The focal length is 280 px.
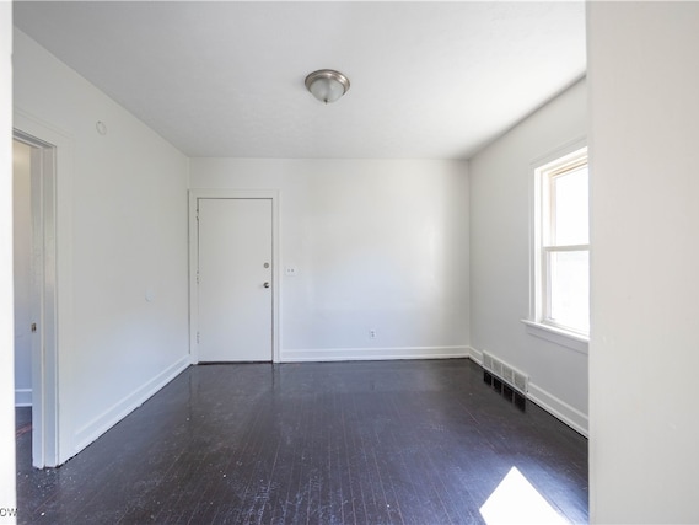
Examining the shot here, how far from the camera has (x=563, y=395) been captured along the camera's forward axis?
2.15 m

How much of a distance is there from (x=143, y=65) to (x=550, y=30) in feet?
7.56

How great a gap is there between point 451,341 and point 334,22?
3282 millimetres

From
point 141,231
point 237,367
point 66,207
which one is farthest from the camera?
point 237,367

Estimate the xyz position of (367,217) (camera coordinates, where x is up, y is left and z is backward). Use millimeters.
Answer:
(547, -213, -3402)

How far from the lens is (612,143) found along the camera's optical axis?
0.45 metres

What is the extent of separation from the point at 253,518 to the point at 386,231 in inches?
109

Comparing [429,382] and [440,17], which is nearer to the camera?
[440,17]

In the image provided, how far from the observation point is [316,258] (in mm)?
3380

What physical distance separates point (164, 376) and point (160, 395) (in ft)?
0.77

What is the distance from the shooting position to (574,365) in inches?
81.2

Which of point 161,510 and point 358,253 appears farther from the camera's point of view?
point 358,253

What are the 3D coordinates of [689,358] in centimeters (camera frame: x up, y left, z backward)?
(-12, -41, -36)

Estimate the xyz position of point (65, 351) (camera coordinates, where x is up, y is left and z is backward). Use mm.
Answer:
(-540, 1741, -1685)

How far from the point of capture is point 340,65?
1.72 meters

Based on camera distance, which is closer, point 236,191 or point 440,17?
point 440,17

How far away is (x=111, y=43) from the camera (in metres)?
1.51

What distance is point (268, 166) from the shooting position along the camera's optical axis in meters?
3.29

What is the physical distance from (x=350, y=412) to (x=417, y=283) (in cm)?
173

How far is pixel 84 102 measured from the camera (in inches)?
71.4

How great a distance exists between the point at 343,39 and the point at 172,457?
8.69 feet

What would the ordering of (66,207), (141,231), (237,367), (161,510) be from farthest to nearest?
1. (237,367)
2. (141,231)
3. (66,207)
4. (161,510)

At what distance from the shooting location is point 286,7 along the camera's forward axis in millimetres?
1329
